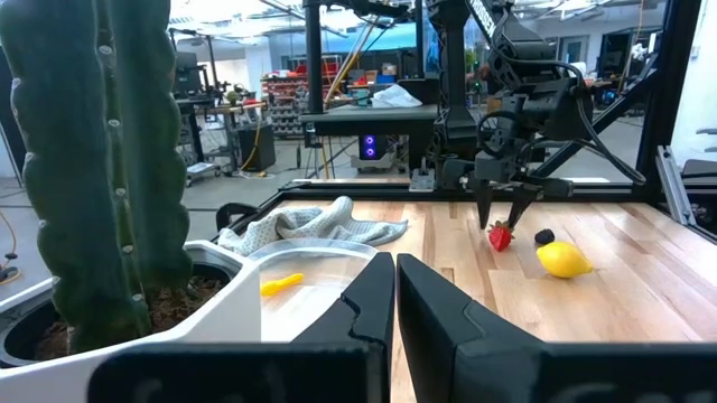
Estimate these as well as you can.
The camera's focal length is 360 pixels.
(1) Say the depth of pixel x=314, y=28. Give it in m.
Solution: About 1.239 m
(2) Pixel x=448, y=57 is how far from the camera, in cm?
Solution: About 65.7 cm
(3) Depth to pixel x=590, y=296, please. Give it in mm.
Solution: About 441 mm
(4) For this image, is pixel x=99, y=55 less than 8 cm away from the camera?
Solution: No
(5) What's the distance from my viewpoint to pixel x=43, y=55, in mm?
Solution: About 148 mm
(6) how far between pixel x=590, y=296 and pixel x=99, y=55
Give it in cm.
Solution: About 52.0 cm
